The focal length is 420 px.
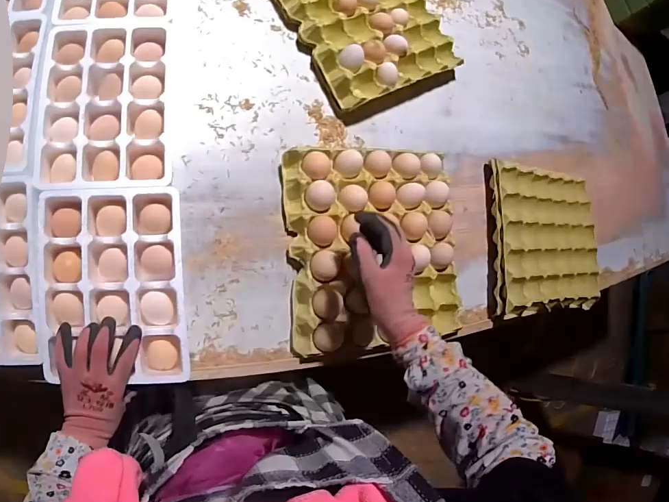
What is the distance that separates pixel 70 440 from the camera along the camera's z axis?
0.36 metres

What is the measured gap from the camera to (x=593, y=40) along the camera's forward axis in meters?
1.04

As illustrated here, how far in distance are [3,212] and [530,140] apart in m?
0.96

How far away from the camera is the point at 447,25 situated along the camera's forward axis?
766 millimetres

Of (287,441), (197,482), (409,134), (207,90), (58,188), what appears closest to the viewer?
(197,482)

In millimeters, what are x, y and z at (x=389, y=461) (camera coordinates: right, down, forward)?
(39, 134, 243)

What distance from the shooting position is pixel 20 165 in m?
0.41

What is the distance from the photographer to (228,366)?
0.57 meters

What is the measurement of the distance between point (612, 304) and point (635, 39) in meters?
1.37

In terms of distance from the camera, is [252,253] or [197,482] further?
[252,253]

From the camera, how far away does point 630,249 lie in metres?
1.04

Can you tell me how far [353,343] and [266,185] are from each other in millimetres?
265

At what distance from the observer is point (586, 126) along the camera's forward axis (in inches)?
36.36

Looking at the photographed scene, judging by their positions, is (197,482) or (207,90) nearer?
(197,482)

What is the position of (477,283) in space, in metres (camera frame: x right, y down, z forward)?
(0.263, 0.064, 0.741)

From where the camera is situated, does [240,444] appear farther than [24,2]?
No

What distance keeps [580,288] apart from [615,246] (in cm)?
36.1

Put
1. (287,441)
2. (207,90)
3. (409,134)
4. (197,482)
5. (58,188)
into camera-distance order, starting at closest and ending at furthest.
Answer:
(197,482) < (287,441) < (58,188) < (207,90) < (409,134)

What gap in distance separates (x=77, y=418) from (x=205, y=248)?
0.29 m

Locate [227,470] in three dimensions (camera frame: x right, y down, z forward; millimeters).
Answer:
(-69, 160, 265)

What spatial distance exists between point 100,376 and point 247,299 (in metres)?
0.24

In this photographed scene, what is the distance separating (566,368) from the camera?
183.4cm

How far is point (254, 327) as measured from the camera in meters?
0.58
